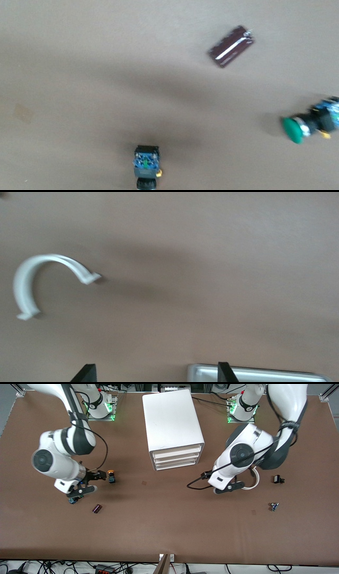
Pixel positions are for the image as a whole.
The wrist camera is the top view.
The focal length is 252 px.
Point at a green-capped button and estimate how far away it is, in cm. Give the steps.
Location: (312, 123)
Edge pixels: (312, 106), (326, 137)
Size in pixels = sqrt((326 - 312)^2 + (137 - 106)^2) = 34 px
Real size ≈ 4.5 cm
Depth = focal length * real size / size in pixels = 252 * 4.5 / 34 = 33.4 cm
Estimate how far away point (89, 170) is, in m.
0.395
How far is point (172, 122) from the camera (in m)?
0.365
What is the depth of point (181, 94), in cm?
35.3
